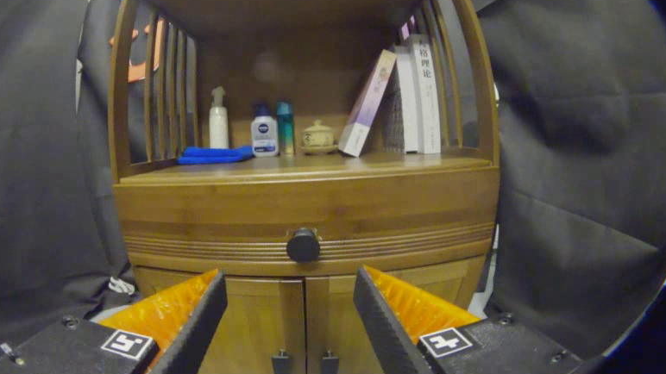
[INFO] viewer distance to the spot at pixel <354, 339>: 37.1 centimeters.
[INFO] viewer distance to the spot at pixel <295, 65>: 62.2 centimeters.
[INFO] viewer distance to the spot at pixel <392, 94>: 55.6 centimeters.
[INFO] viewer distance to the spot at pixel <415, 348>: 7.6 centimeters.
[INFO] viewer distance to the spot at pixel <298, 16>: 51.6 centimeters.
[INFO] viewer distance to the spot at pixel <81, 147>: 80.3 centimeters.
[INFO] camera range to the spot at pixel <483, 244>: 35.3 centimeters.
